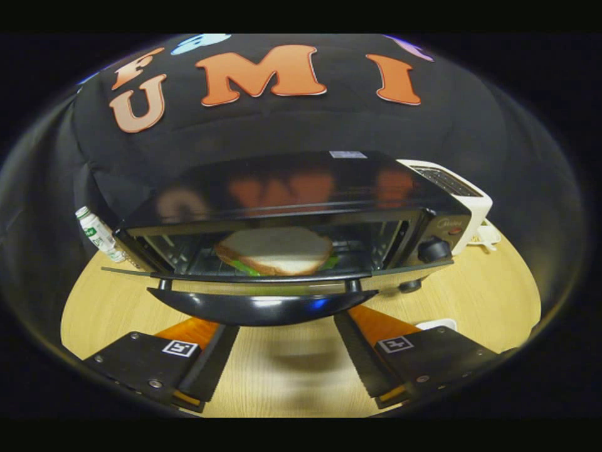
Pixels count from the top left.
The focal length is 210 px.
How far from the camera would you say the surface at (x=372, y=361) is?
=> About 69 millimeters.
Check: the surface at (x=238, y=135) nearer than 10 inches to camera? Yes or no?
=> No.
